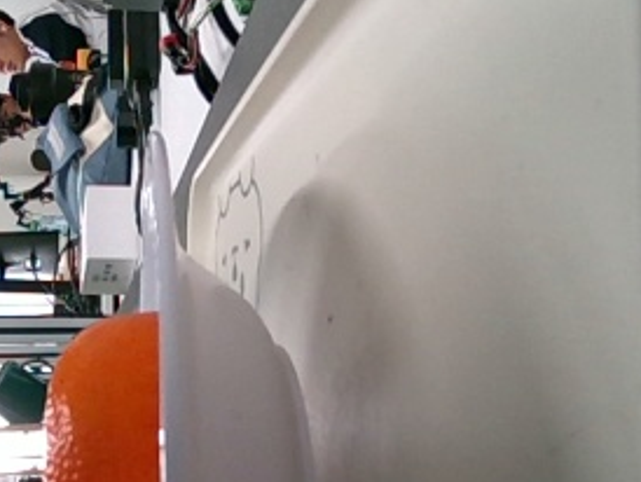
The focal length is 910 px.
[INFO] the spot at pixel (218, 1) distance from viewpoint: 43.4 cm
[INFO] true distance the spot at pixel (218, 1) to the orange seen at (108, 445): 29.5 cm
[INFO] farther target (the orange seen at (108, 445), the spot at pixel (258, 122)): the spot at pixel (258, 122)
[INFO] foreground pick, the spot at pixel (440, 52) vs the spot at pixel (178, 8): the spot at pixel (440, 52)
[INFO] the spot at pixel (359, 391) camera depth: 22.4 cm
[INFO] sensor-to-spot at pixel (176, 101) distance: 74.6 cm
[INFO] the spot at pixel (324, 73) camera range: 25.9 cm
